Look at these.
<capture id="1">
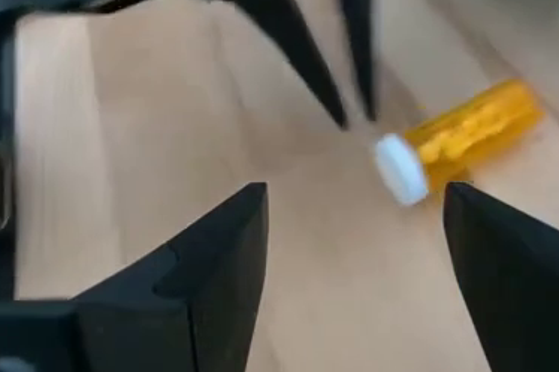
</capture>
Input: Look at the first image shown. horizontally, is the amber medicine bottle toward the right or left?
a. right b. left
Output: a
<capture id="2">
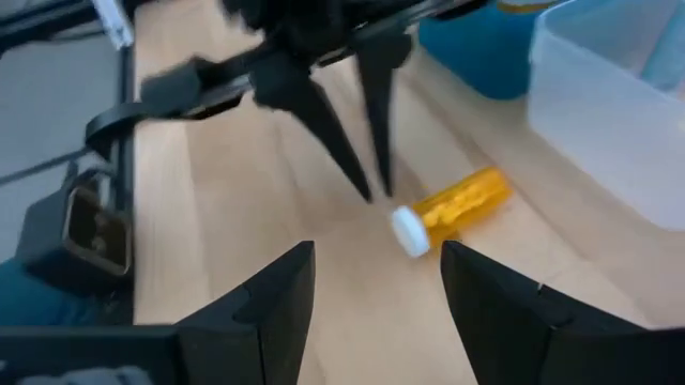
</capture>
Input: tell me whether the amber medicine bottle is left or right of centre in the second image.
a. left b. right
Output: b
